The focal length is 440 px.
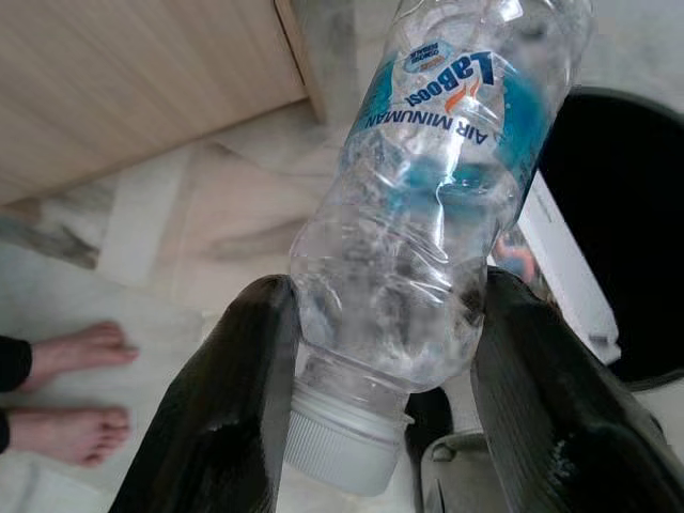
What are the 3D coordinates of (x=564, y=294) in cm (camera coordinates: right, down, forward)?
(20.0, 3.9, 39.0)

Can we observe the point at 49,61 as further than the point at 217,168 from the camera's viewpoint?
No

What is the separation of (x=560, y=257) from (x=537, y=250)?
0.03 m

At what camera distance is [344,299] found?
93 millimetres

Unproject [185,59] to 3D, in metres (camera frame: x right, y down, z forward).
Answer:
(-0.190, -0.231, 0.523)

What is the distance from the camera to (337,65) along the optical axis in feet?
2.62

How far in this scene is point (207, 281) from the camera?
2.411 feet

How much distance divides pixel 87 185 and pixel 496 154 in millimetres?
900

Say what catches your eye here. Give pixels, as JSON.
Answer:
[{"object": "clear plastic water bottle", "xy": [437, 203]}]

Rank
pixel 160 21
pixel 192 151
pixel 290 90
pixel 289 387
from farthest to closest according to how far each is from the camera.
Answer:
pixel 192 151, pixel 290 90, pixel 160 21, pixel 289 387

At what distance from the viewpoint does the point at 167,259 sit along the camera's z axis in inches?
29.88

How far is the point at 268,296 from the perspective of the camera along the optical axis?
0.278 ft

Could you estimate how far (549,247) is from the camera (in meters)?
0.40

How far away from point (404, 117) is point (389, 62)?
0.02 meters

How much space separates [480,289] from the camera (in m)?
0.09

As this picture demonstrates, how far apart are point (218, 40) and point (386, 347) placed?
52.4 centimetres

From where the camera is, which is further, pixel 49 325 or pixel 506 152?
pixel 49 325

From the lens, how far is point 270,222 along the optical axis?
0.75 metres
